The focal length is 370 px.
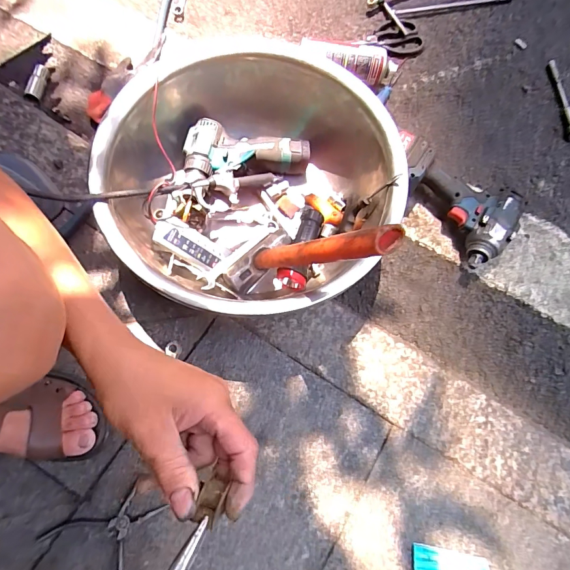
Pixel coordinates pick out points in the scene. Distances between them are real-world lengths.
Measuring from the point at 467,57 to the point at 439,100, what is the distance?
13.9cm

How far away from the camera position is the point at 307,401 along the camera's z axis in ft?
1.762

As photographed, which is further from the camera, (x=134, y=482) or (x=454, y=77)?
(x=454, y=77)

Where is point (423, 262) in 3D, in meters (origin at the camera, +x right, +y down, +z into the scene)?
(0.227, -0.038, 0.620)

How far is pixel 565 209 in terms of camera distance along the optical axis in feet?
2.206

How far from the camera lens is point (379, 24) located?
2.595 feet

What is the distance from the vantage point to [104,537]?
459 millimetres

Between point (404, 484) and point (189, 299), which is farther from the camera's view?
point (404, 484)

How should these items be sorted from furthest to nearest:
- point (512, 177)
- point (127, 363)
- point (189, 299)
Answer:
point (512, 177)
point (189, 299)
point (127, 363)

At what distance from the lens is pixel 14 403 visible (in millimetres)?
435

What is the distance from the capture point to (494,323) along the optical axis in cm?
59.6

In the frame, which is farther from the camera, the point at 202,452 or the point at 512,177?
the point at 512,177

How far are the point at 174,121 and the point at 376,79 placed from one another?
15.39 inches

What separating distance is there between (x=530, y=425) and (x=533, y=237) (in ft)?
0.995

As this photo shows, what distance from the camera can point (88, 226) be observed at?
0.582m

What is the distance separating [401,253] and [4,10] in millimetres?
924

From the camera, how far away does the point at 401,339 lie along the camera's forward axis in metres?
0.586

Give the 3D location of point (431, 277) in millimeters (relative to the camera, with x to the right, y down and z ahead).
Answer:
(237, -12, 613)

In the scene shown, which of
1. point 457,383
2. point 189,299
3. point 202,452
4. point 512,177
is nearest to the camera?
point 202,452

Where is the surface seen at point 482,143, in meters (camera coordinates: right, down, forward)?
(0.364, -0.262, 0.701)

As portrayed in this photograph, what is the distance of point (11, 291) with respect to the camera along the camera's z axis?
0.148 metres

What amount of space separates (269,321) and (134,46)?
59.8 centimetres

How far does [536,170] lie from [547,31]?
0.384 meters
